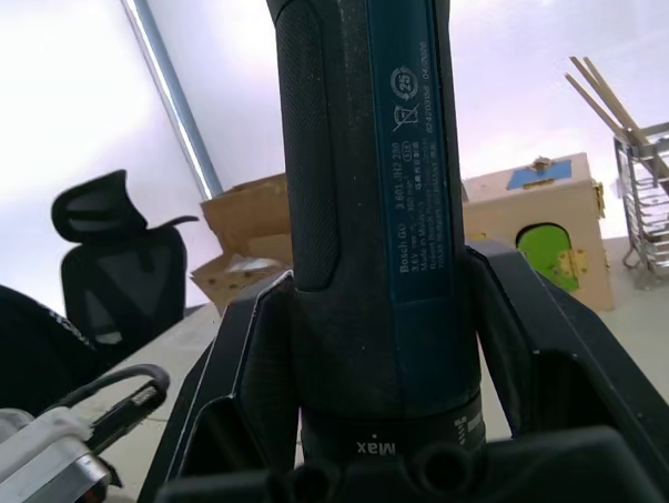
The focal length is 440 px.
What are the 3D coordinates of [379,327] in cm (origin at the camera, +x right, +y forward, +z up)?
(0.8, 7.8, -1.3)

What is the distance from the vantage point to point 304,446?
0.300 feet

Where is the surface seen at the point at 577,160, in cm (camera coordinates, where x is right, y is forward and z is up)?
(25.6, 44.9, 9.6)

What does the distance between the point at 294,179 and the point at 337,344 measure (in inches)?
1.29

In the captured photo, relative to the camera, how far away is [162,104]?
120.4cm

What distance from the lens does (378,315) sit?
7.7 centimetres

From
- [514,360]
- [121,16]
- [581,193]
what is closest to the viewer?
[514,360]

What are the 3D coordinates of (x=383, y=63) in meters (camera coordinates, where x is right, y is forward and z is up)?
(0.008, 0.073, 0.032)

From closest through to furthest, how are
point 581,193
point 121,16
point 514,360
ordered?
point 514,360 → point 581,193 → point 121,16

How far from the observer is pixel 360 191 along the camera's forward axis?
75mm

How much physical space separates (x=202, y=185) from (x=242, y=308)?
1133mm

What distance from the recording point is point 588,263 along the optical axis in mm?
410

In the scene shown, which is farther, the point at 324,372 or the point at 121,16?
the point at 121,16

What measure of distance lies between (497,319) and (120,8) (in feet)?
4.374

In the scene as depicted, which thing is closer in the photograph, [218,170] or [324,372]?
[324,372]

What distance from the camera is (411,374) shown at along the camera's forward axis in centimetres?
7.8

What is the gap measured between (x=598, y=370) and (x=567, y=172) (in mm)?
429

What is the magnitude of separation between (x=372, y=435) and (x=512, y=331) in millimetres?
33

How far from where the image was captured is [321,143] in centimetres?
7.9

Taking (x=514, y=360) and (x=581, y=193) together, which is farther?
(x=581, y=193)

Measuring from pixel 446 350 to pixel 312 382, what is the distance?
2.6 cm

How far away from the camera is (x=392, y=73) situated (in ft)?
0.242

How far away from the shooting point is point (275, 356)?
0.257 ft
